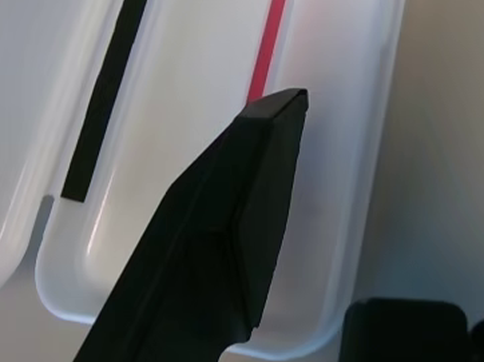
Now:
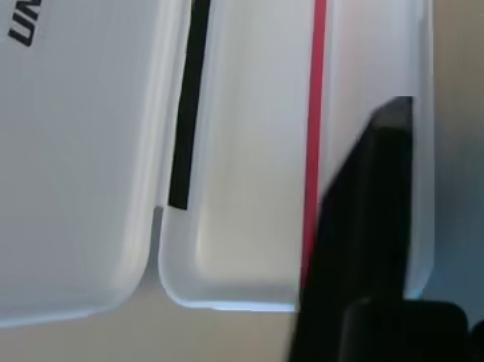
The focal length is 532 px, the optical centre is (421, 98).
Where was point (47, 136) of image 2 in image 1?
out of view
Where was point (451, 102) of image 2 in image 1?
[402, 124]
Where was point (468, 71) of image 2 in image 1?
[426, 96]
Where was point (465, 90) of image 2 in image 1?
[419, 115]
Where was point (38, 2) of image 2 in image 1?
out of view
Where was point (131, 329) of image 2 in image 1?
out of view
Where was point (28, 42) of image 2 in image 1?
out of view
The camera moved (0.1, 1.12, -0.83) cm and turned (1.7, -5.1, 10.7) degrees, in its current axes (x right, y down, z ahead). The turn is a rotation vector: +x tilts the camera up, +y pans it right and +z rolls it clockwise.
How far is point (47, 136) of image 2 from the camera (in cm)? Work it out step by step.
Same point in image 1: out of view, so can't triangulate
Depth ≈ 13.5 cm
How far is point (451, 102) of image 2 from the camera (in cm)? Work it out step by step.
Same point in image 1: (402, 124)
Lens distortion: small
With the camera's turn undone = (402, 124) rotated by (-1.7, 5.1, -10.7) degrees = (456, 138)
Shift in y = 138 − 102 = 36 px
Pixels from centre = 138 − 98 = 40 px
Depth = (focal length × move down − pixels from centre × move ahead) ÷ shift = (532 × 1.12 − 40 × (-0.83)) ÷ 36 = (595.84 − (-33.2)) ÷ 36 = 629.04 ÷ 36 = 17.5 cm
